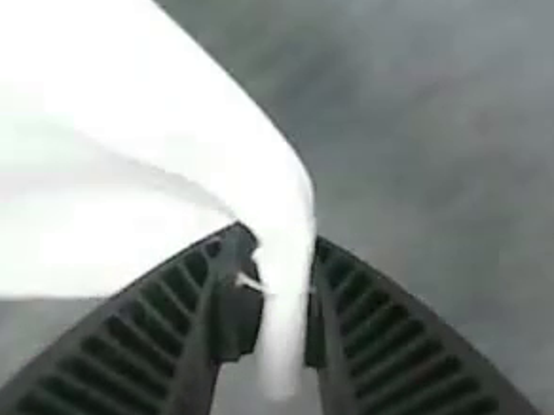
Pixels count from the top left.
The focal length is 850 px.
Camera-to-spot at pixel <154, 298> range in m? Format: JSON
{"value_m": 0.118}
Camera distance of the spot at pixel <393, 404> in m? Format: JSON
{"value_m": 0.098}
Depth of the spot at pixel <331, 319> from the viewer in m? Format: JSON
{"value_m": 0.114}
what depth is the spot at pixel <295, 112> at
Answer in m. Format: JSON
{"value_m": 0.311}
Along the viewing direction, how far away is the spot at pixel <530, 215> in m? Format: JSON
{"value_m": 0.347}
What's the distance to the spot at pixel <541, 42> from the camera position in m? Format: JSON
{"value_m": 0.342}
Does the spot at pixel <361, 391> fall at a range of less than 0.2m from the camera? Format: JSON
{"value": true}
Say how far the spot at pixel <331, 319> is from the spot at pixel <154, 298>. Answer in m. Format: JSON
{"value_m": 0.024}
